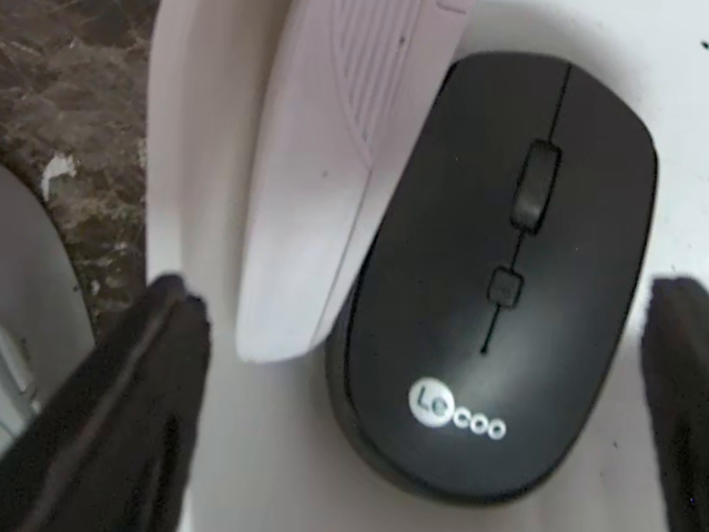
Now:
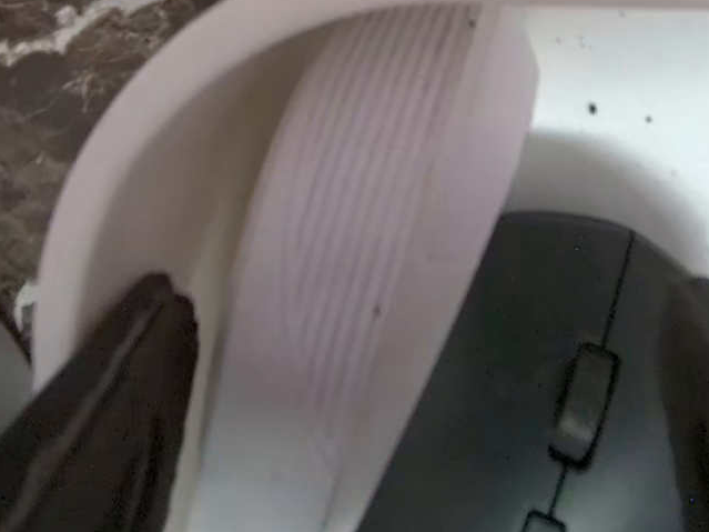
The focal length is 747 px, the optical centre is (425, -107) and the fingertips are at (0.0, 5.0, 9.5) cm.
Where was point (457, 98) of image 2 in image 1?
out of view
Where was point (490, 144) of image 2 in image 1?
out of view
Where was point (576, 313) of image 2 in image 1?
[527, 121]
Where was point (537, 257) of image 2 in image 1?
[494, 84]
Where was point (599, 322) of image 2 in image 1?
[546, 124]
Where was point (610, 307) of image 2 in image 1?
[555, 111]
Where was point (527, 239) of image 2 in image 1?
[486, 72]
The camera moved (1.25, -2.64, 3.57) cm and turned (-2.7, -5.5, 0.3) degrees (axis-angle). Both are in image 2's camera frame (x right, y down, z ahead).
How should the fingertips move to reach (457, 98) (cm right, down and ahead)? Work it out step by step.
In image 1: out of view, so can't triangulate
Estimated depth ≈ 8.6 cm
Right of the camera ≈ 0.4 cm
Down from the camera ≈ 2.2 cm
Offset = (right, down, depth) − fingertips = (0.4, 2.2, 8.6) − (0.0, 5.0, 9.5) = (0.4, -2.8, -0.9) cm
Would the fingertips close on that exact spot? no
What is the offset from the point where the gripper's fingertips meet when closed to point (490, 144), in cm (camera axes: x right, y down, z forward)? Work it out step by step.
In image 1: out of view, so can't triangulate
Estimated depth ≈ 8.8 cm
Right of the camera ≈ 0.8 cm
Down from the camera ≈ 2.8 cm
Offset = (right, down, depth) − fingertips = (0.8, 2.8, 8.8) − (0.0, 5.0, 9.5) = (0.8, -2.2, -0.7) cm
Would the fingertips close on that exact spot? no
